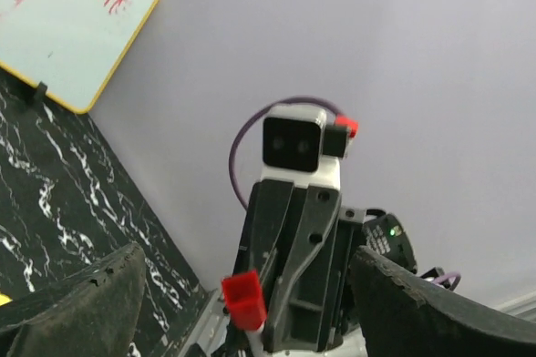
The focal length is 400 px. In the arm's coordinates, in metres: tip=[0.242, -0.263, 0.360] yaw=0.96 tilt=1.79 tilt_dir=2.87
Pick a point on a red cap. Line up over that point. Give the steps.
Red cap: pixel (244, 300)
Going straight down, the gripper lands: left of the picture
Error right in the picture ~ 0.009 m
Error up in the picture ~ -0.016 m
Picture right, in the arm's axes = (cos(yaw), sin(yaw)) = (cos(0.96), sin(0.96)) = (0.574, 0.819)
Picture up, in the arm's axes = (-sin(yaw), cos(yaw)) = (-0.819, 0.574)
Move = error right * picture right + error up * picture up = 0.009 * (0.574, 0.819) + (-0.016) * (-0.819, 0.574) = (0.018, -0.002) m
Target = tip + move = (0.242, -0.263) + (0.018, -0.002) = (0.260, -0.265) m
Distance to move = sqrt(0.018**2 + (-0.002)**2) = 0.018 m
Lined up before the move (within 0.02 m)? 0.018 < 0.02, so yes
